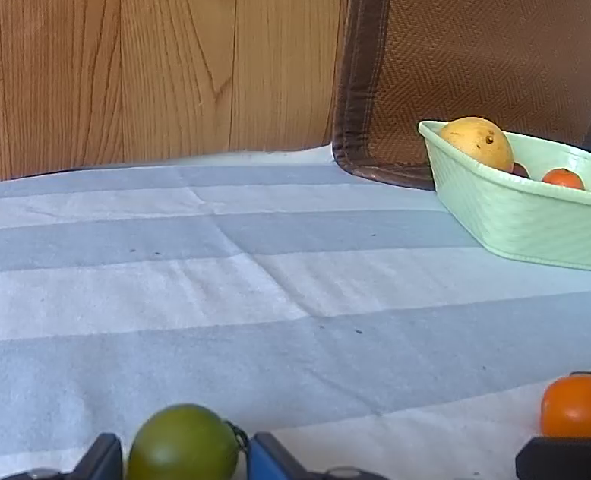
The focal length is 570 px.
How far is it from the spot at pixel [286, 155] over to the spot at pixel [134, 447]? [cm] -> The distance is about 38 cm.
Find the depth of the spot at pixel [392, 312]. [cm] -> Roughly 26 cm from the viewpoint.
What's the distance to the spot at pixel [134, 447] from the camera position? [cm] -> 14 cm from the camera.
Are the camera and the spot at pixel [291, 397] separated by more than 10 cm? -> yes
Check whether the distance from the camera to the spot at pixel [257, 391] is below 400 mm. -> yes
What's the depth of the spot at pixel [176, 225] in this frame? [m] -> Estimated at 0.32 m.
